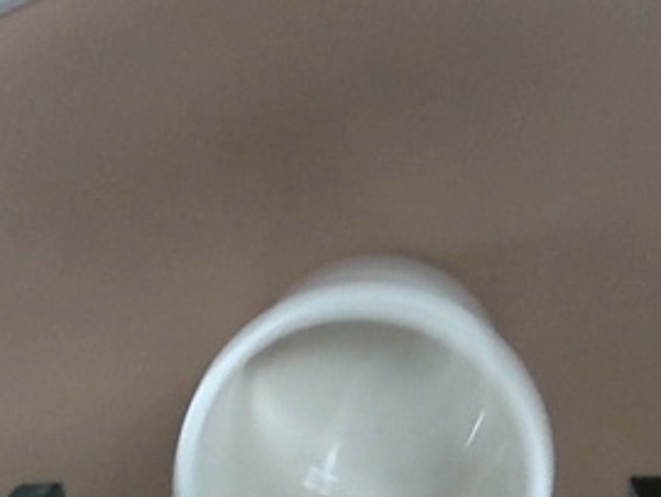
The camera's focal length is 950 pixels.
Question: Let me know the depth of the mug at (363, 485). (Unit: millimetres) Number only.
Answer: 315

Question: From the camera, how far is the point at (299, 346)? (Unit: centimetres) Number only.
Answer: 31.7

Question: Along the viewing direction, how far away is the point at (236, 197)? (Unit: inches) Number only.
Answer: 13.0

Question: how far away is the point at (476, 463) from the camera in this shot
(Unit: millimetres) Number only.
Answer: 304

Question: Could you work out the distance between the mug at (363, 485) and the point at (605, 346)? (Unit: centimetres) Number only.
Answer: 9.4

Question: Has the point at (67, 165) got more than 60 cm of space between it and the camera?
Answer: no

